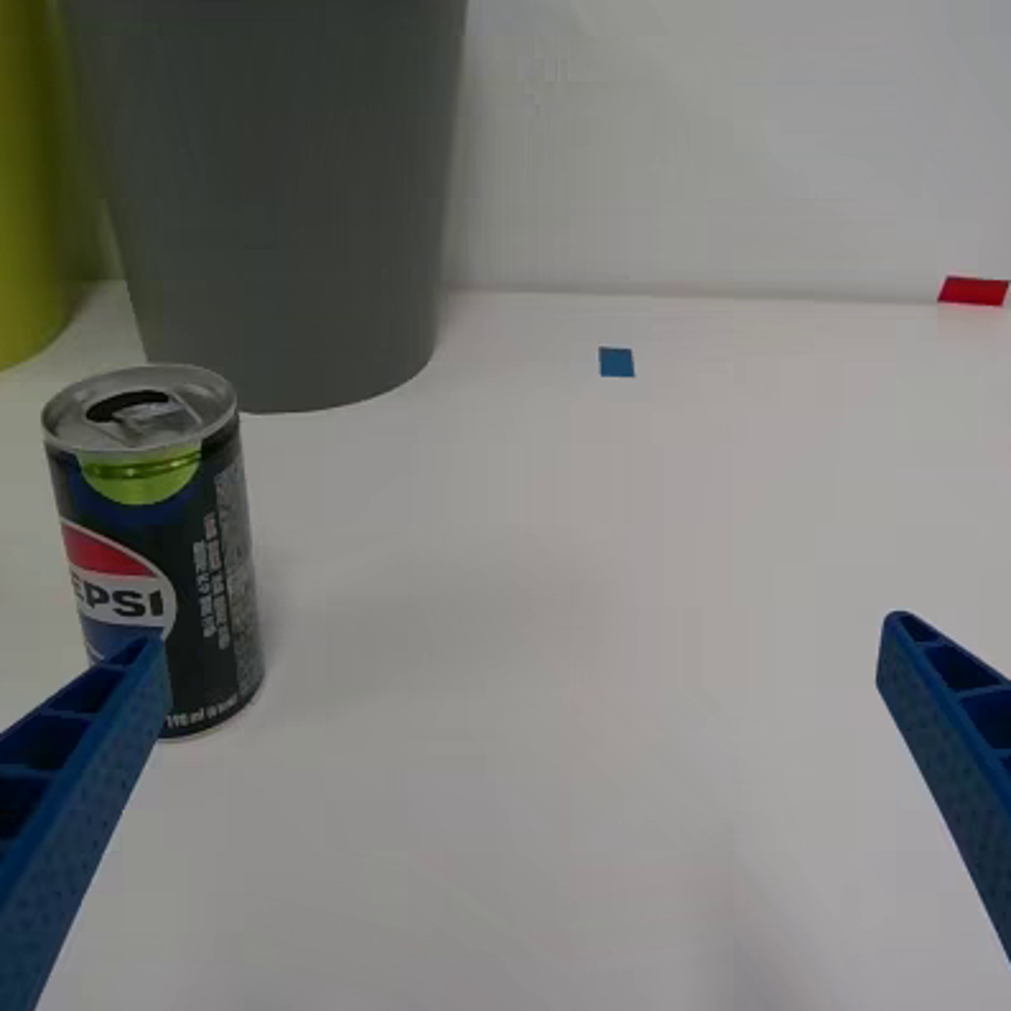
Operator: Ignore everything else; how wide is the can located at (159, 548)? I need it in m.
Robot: 0.049 m
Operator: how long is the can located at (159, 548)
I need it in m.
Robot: 0.113 m
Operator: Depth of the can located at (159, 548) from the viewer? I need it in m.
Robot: 0.271 m
